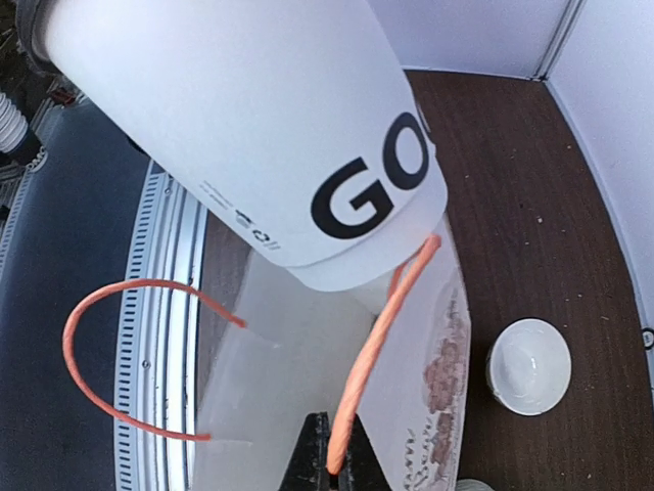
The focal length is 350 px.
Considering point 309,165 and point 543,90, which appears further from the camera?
point 543,90

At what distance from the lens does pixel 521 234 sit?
0.484 m

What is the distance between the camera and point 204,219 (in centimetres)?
49.9

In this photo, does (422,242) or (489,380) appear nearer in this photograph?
(422,242)

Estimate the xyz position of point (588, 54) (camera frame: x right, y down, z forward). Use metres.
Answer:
(0.532, -0.391, 0.510)

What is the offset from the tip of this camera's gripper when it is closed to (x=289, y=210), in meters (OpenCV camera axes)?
(-0.011, -0.062, -0.015)

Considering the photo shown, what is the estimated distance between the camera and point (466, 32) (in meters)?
0.602

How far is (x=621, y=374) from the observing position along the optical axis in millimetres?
384

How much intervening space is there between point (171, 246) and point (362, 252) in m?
0.462

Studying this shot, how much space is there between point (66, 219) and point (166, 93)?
0.634 metres

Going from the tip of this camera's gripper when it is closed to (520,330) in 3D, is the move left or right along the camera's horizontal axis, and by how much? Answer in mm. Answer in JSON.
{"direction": "right", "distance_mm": 231}

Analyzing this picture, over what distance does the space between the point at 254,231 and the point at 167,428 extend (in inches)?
16.90

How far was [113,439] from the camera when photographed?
36.0 cm

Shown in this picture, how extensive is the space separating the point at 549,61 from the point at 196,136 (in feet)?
2.895

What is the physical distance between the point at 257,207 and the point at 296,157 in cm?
1.5

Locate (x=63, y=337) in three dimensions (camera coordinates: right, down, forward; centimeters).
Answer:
(-41.6, 14.6, 41.3)

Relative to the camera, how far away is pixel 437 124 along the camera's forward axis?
22.66 inches

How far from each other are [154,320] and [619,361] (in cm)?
70.7

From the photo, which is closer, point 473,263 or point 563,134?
point 473,263

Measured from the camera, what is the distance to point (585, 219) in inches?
19.52

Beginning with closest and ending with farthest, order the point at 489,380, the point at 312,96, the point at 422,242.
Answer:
1. the point at 312,96
2. the point at 422,242
3. the point at 489,380

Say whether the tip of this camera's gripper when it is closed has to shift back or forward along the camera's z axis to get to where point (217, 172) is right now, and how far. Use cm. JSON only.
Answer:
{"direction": "back", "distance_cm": 2.3}

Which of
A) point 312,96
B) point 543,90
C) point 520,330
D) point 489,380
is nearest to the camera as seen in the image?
point 312,96

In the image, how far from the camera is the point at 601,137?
52.8 centimetres

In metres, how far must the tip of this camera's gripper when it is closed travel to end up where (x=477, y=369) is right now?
0.382

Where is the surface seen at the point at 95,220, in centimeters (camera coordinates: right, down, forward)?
(-40.7, -3.9, 50.1)

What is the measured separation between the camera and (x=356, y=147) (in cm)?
7.3
